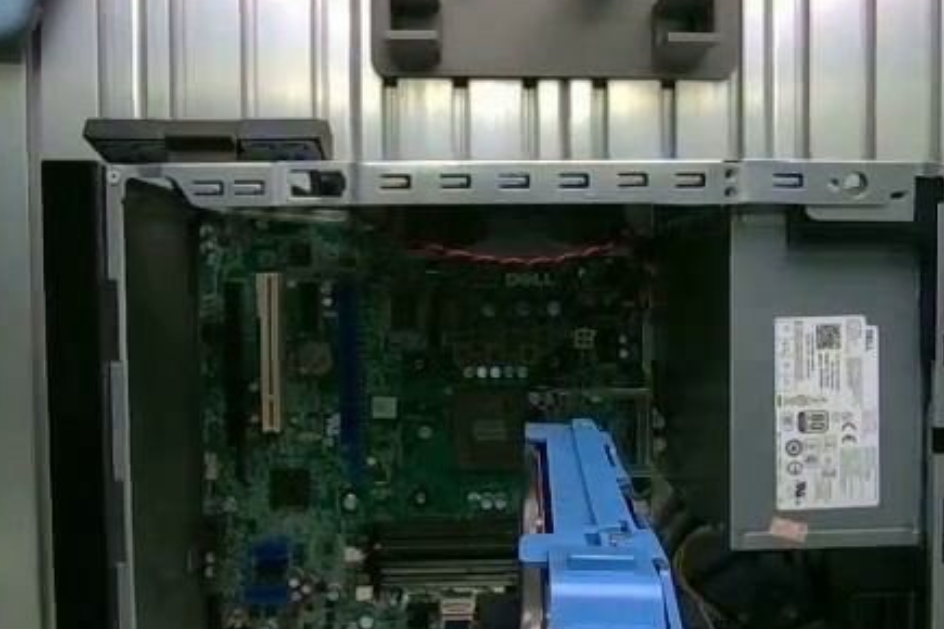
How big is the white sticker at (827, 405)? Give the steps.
Physical span ≈ 7.7 cm
Opposite edges: (827, 317), (827, 508)
Apparent span = 508 − 317 = 191 px
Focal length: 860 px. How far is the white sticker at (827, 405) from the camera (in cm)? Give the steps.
Distance from the camera = focal length × physical span ÷ apparent span = 860 × 7.7 ÷ 191 = 34.7 cm
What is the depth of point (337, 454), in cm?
47.6
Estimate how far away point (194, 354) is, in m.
0.447
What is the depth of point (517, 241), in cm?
33.2
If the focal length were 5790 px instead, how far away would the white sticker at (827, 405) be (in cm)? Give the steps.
Distance from the camera = focal length × physical span ÷ apparent span = 5790 × 7.7 ÷ 191 = 233.4 cm
